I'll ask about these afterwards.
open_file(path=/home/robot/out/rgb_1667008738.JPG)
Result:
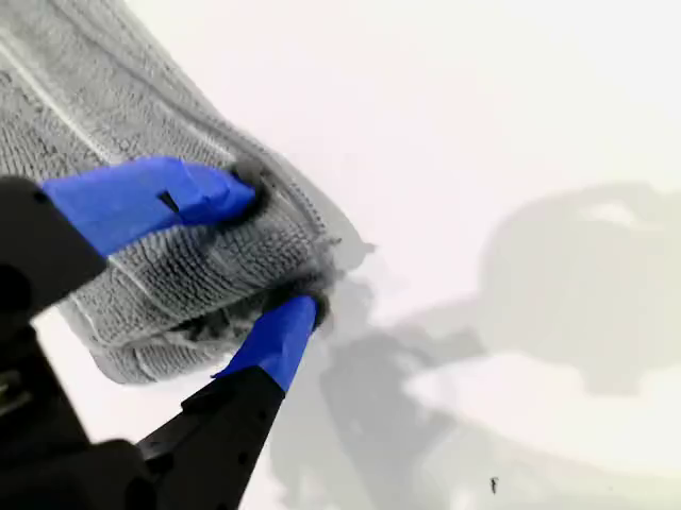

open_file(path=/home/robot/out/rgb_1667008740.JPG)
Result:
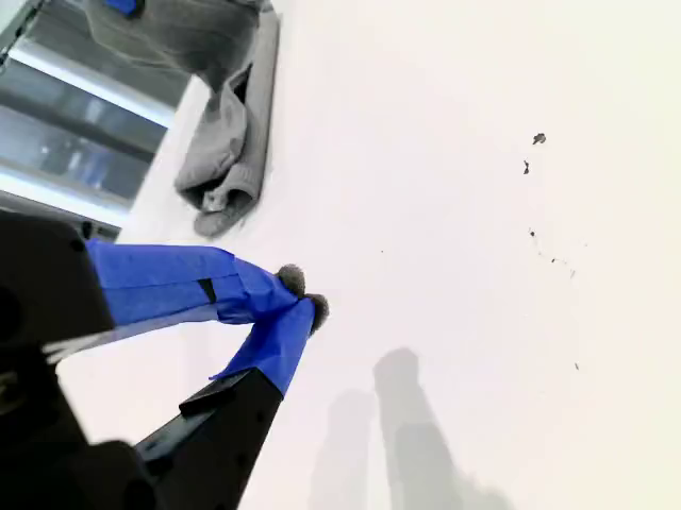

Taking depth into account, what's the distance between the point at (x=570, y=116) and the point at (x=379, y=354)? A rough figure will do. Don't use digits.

ten centimetres

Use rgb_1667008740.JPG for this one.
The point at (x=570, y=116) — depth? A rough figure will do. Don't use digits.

thirteen centimetres

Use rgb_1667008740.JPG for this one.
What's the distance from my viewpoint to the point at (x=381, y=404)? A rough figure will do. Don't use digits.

sixteen centimetres

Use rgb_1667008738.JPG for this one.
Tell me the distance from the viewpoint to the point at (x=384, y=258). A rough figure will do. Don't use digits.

sixteen centimetres

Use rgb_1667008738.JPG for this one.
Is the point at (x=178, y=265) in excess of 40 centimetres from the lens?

no

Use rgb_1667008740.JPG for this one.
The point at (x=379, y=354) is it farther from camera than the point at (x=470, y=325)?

yes

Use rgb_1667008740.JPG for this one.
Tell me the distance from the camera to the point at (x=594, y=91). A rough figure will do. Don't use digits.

thirteen centimetres

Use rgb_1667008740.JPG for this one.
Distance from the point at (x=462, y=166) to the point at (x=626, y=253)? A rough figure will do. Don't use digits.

six centimetres

